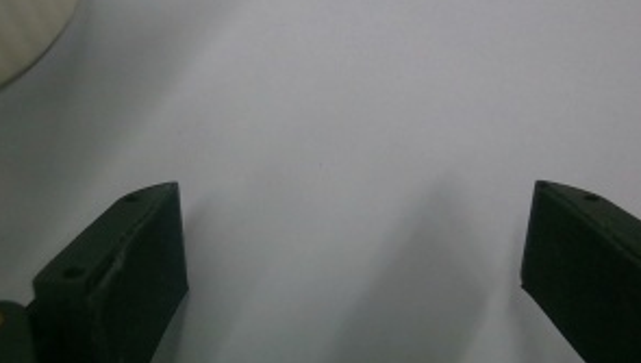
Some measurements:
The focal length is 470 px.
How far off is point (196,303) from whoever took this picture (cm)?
10.2 cm

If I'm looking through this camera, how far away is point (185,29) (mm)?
129 mm

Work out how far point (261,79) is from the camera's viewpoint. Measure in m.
0.127 m

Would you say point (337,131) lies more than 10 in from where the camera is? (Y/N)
N

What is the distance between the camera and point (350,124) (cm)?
12.5 cm

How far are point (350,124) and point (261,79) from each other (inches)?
1.1 in

